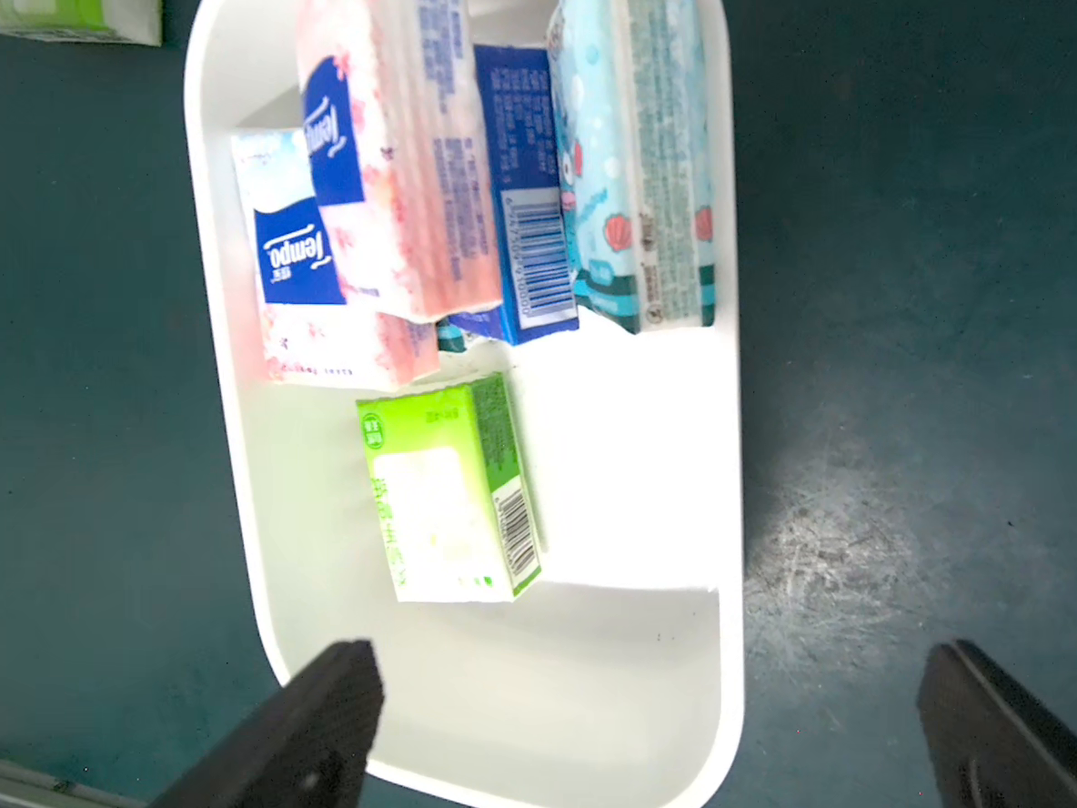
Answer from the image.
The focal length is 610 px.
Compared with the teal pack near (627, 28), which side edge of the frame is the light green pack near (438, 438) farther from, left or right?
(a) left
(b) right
(b) right
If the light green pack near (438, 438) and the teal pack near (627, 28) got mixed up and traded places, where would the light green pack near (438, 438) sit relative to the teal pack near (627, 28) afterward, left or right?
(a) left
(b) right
(b) right
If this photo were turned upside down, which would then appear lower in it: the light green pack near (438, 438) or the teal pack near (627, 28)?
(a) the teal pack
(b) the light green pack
(a) the teal pack
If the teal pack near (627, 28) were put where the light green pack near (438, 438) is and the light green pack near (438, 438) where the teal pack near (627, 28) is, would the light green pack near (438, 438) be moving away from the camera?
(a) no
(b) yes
(a) no
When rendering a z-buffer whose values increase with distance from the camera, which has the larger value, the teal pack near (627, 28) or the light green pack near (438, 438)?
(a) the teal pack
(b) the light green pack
(b) the light green pack
